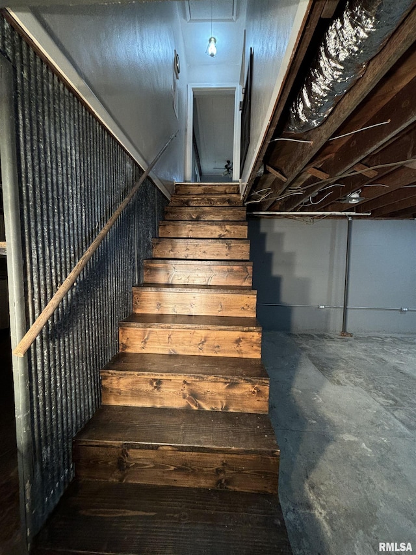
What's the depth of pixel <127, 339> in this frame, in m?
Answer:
It's about 1.621 m away.
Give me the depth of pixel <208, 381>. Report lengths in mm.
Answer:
The camera is 1364 mm from pixel <208, 381>.
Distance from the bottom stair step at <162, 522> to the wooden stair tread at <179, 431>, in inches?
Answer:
About 12.5 in.
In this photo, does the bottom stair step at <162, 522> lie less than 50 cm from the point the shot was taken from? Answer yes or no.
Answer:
No
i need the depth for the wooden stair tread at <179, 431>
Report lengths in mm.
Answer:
About 1236 mm from the camera.
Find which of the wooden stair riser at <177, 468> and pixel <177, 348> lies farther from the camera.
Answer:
The farther one is pixel <177, 348>.
